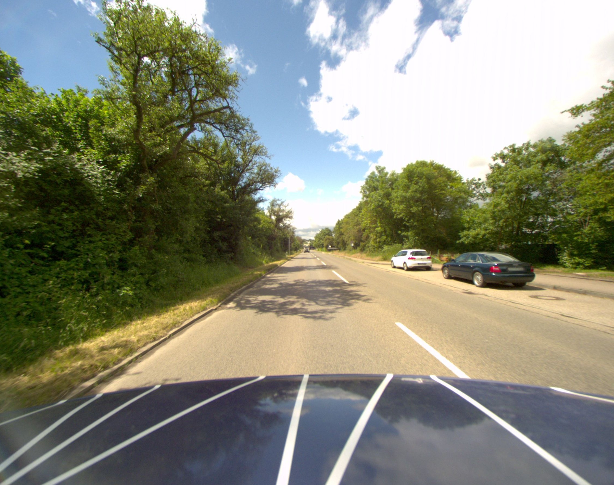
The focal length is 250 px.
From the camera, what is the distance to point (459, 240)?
94.2 feet

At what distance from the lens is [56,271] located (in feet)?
19.3

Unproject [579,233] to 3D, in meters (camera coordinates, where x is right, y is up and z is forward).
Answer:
(19.44, 0.64, 17.69)

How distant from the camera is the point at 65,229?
6.19m

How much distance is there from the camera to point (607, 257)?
17923mm

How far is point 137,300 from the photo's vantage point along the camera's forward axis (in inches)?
279

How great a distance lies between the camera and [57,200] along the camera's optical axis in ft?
21.5

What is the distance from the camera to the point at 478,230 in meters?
22.9

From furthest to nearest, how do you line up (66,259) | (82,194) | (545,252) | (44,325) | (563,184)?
(545,252)
(563,184)
(66,259)
(82,194)
(44,325)

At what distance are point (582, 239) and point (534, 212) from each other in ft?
15.4

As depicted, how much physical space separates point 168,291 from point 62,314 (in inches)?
157

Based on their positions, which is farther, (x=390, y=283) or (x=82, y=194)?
(x=390, y=283)

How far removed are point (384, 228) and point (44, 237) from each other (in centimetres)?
2996

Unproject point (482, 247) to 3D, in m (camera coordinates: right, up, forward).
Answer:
(19.32, -0.58, 27.21)

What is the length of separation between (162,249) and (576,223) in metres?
27.5

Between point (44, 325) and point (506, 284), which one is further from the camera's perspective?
point (506, 284)

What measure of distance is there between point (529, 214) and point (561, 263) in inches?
200

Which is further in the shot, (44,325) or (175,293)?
(175,293)

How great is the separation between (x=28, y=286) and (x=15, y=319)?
0.97 meters

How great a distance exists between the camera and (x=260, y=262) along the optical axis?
979 inches

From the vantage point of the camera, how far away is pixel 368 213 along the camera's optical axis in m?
36.6

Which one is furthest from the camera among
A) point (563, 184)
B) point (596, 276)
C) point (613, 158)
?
point (563, 184)

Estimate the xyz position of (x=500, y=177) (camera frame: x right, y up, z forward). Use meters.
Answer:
(16.66, 5.57, 21.59)
